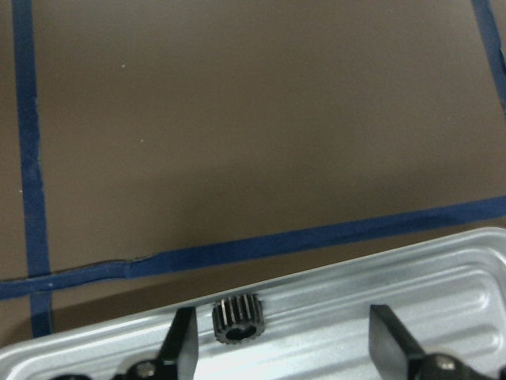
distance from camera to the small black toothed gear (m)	0.153
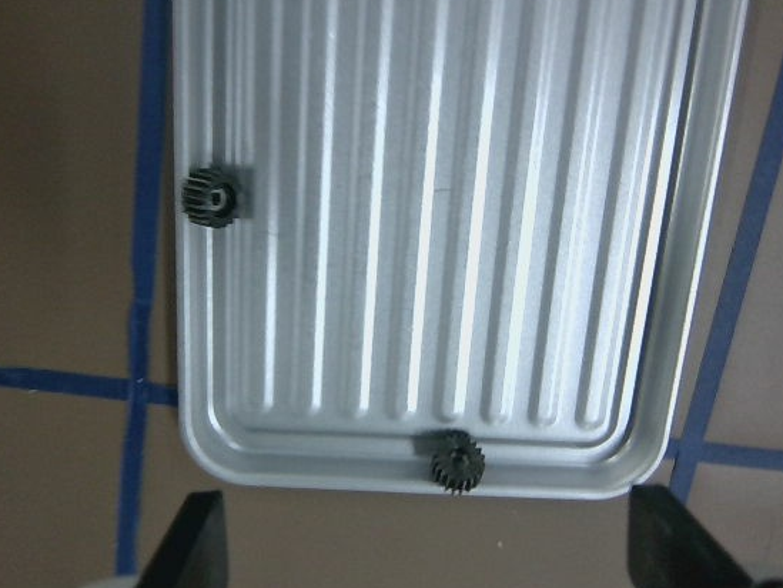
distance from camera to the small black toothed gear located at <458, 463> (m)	0.277
